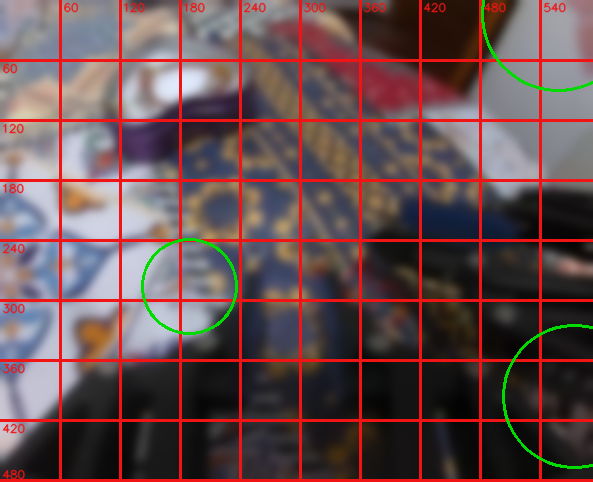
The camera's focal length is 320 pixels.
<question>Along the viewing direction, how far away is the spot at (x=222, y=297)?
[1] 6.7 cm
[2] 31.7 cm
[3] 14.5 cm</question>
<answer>[3] 14.5 cm</answer>
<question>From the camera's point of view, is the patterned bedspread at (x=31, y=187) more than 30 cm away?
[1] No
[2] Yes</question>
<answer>[1] No</answer>
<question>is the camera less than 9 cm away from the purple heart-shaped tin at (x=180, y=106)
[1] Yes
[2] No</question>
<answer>[2] No</answer>
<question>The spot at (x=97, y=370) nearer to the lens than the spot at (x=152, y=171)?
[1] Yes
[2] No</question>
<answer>[1] Yes</answer>
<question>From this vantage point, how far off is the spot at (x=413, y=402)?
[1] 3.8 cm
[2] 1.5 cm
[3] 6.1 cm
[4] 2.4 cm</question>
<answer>[3] 6.1 cm</answer>
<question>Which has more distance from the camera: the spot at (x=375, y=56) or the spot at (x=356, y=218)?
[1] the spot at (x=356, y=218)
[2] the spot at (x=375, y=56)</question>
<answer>[2] the spot at (x=375, y=56)</answer>
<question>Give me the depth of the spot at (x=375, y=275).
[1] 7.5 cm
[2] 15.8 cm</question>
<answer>[2] 15.8 cm</answer>
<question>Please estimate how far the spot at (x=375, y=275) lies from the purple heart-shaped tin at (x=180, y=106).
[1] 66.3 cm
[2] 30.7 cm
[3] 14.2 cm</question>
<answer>[3] 14.2 cm</answer>
